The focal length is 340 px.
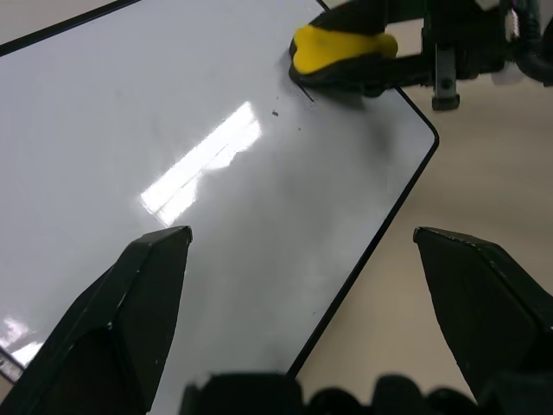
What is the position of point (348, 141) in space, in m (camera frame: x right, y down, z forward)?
(0.041, -0.039, 0.196)

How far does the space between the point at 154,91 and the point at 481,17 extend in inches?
6.16

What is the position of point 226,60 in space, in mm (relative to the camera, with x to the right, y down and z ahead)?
(-27, -79, 181)

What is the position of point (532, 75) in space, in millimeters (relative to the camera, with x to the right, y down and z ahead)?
(122, -63, 160)

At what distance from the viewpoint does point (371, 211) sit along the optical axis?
18.9 centimetres

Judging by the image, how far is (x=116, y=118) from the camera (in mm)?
145

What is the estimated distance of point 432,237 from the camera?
97mm

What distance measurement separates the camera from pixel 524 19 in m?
0.152

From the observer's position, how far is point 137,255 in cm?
7.2

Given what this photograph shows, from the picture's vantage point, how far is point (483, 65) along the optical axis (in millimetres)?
168

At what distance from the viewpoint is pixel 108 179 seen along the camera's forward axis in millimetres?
137

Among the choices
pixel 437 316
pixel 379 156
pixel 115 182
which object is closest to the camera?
pixel 437 316

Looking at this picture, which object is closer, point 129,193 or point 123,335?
point 123,335

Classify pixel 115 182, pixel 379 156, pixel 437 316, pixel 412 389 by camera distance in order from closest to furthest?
pixel 412 389 → pixel 437 316 → pixel 115 182 → pixel 379 156

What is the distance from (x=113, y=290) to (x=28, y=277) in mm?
76

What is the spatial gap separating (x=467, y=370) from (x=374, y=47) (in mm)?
172

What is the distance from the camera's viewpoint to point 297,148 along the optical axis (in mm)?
182

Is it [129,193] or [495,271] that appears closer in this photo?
[495,271]

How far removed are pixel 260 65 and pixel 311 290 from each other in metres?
0.124

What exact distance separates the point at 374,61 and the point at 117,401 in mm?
179

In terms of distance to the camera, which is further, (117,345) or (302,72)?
(302,72)

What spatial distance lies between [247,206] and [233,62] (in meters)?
0.081

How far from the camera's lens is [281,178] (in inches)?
6.76
